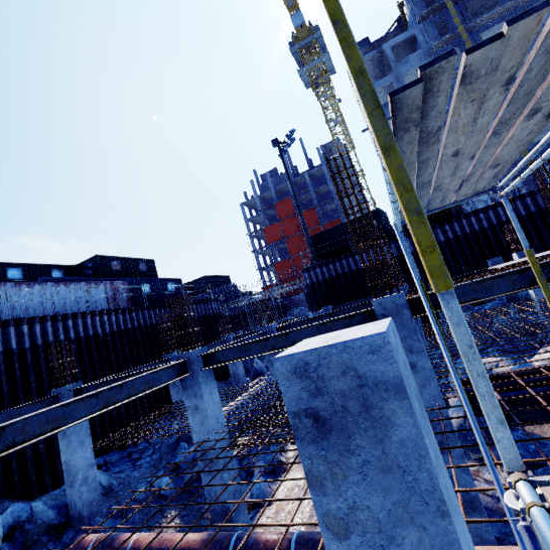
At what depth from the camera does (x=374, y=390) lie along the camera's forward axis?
1.57 meters

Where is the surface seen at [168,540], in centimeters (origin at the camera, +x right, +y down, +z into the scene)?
(-225, 555, 696)

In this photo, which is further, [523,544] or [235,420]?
[235,420]

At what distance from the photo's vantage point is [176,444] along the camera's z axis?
1414cm

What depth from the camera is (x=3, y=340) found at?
41.6ft

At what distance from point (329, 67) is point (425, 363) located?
2394 inches

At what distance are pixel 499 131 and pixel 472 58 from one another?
1.40m

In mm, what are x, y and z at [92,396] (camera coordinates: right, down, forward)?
(-3202, 2107, 5595)

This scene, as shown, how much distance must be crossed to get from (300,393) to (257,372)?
25339 millimetres

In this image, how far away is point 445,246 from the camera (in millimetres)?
21496

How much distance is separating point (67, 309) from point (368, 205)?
1796 cm

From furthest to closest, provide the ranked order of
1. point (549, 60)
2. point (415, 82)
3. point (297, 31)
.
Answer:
point (297, 31), point (549, 60), point (415, 82)

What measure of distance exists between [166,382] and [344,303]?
15965 millimetres

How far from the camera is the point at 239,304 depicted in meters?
34.3

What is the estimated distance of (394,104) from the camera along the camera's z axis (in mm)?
1774

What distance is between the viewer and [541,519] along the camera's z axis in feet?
4.11

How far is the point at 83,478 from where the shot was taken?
951 centimetres

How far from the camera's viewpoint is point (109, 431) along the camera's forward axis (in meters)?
15.5

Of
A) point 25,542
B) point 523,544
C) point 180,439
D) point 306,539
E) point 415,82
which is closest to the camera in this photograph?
point 415,82

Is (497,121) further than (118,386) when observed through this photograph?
No

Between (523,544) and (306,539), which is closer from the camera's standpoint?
(523,544)

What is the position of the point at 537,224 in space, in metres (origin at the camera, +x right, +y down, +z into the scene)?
(15.53, -3.07, 19.76)

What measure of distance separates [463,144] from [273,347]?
18.5 ft
